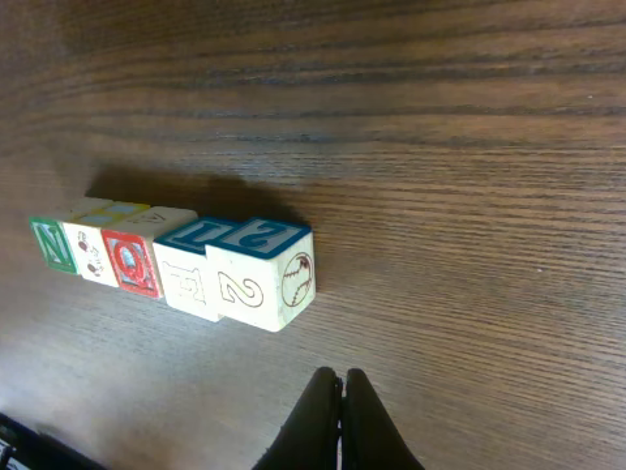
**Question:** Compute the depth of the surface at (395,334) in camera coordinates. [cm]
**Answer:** 16.5

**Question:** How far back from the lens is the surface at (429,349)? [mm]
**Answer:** 159

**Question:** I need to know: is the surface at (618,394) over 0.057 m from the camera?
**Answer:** Yes

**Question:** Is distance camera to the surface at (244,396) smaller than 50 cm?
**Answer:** Yes

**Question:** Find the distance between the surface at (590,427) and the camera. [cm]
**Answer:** 13.6

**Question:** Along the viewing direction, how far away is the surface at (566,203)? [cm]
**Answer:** 11.4

